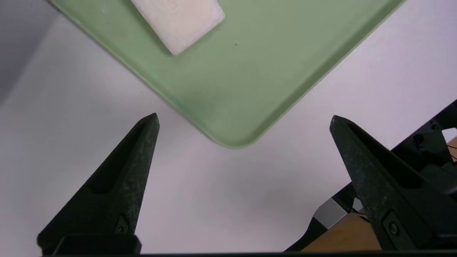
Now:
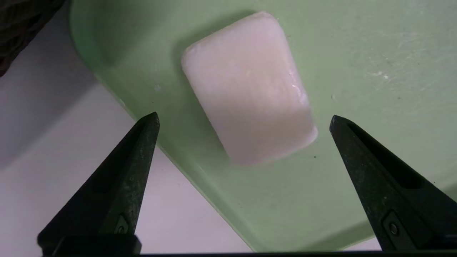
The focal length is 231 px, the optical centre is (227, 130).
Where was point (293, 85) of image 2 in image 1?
out of view
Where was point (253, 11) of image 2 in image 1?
out of view
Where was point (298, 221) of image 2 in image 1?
[241, 107]
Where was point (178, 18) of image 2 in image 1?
out of view
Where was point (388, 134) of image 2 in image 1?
[283, 15]
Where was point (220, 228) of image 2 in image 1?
[183, 130]
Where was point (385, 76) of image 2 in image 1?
out of view
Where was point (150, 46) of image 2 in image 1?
out of view
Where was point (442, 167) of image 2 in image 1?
[329, 35]
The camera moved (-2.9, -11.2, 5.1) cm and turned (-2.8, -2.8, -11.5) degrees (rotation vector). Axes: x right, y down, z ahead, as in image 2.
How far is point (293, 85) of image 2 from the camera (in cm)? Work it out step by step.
In image 1: out of view, so can't triangulate
Depth by eye ≈ 12.8 cm
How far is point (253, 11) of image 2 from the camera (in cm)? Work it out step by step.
In image 1: out of view, so can't triangulate
Depth by eye ≈ 13.9 cm
